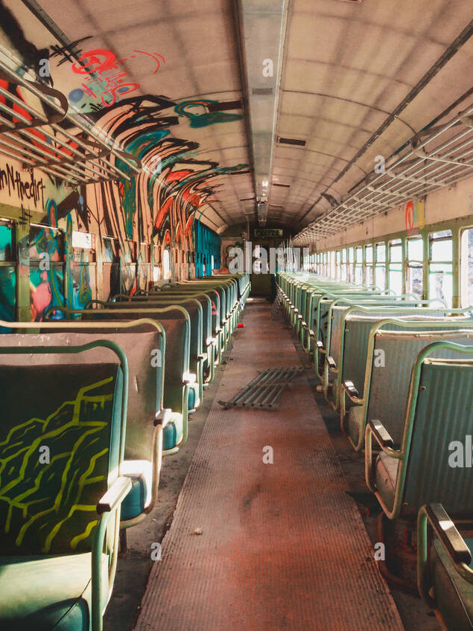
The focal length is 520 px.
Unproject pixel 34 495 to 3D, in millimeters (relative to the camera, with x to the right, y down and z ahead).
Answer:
(-847, 760, 2271)

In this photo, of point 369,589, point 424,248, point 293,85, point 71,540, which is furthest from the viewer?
point 424,248

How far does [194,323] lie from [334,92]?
3.40 m

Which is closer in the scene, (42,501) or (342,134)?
(42,501)

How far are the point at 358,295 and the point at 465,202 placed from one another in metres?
2.08

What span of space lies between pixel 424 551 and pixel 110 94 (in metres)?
5.47

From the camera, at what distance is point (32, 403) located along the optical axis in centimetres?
232

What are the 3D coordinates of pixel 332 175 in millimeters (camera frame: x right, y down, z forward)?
(2179, -3158, 11390)

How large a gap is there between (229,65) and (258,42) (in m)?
1.16

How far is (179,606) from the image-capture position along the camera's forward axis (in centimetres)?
275

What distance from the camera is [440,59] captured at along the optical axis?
4.60m

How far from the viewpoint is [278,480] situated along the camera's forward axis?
4321mm

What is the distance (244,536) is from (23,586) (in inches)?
70.9

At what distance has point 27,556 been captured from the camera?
7.21 ft

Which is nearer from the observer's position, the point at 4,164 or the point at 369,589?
the point at 369,589

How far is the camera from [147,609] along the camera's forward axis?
2739 millimetres

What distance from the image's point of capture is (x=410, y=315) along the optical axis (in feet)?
16.5

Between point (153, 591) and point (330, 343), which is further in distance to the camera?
point (330, 343)

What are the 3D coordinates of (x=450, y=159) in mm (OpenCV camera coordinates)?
(2654, -1939, 6164)

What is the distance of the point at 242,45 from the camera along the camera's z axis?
16.2ft

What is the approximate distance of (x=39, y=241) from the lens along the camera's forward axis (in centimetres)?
580

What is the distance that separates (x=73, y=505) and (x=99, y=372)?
0.56 meters

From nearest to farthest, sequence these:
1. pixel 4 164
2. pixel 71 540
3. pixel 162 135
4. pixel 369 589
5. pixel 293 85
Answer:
pixel 71 540
pixel 369 589
pixel 4 164
pixel 293 85
pixel 162 135
